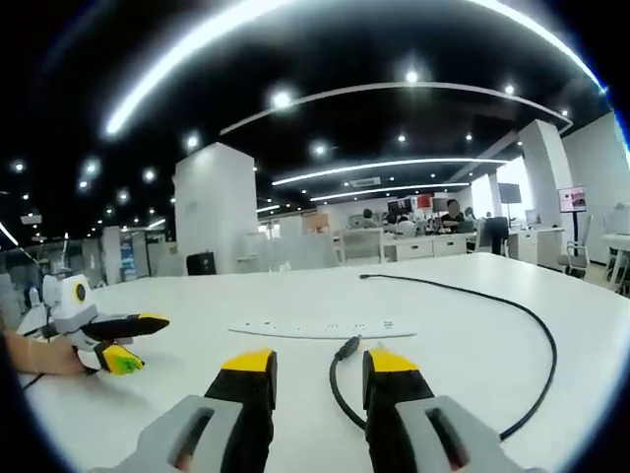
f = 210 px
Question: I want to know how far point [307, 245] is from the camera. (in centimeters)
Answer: Roughly 116 cm.

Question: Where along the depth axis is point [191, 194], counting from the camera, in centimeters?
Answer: About 267 cm from the camera.

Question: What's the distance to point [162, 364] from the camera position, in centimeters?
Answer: Close to 19 cm.

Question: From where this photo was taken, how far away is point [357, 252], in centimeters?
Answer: 214 cm, roughly.

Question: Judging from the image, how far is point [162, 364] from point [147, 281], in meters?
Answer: approx 1.29 m

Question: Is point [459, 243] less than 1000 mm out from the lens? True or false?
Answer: false

